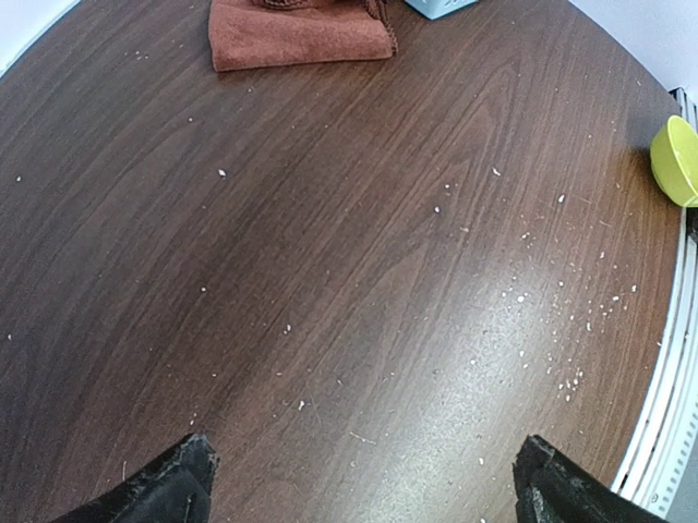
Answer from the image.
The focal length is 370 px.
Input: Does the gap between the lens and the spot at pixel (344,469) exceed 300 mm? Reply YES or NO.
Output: NO
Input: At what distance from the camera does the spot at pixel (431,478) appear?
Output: The spot at pixel (431,478) is at a depth of 216 mm.
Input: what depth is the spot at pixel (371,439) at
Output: From the lens, the spot at pixel (371,439) is about 215 mm away.
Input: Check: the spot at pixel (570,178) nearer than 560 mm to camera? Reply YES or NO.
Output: YES
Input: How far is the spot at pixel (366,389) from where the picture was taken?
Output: The distance between the camera and the spot at pixel (366,389) comes out to 221 mm.
